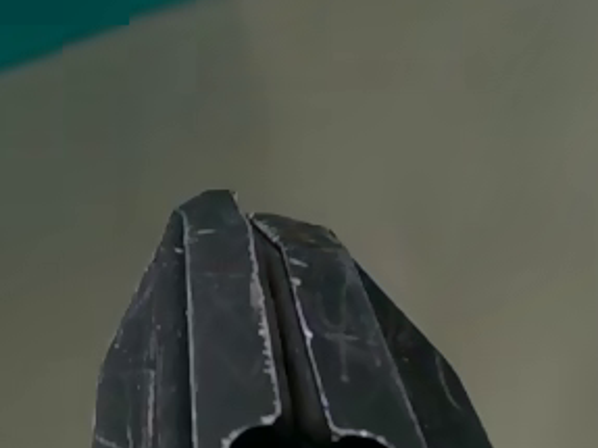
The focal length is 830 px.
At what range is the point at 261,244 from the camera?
0.265 feet

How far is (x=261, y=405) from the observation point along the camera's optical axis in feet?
0.206

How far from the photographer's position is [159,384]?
6.6cm

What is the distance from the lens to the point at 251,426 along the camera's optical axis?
0.200 ft

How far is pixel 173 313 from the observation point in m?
0.071

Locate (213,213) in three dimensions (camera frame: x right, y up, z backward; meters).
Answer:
(-0.008, 0.001, -0.082)

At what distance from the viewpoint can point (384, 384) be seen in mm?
67

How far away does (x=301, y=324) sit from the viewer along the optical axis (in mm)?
71

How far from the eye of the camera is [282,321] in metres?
0.072

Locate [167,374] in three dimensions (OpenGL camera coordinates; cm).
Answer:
(-1.1, -1.2, -6.6)

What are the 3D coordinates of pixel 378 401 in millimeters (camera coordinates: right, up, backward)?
(6, -14, -66)

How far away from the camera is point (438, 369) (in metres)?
0.070
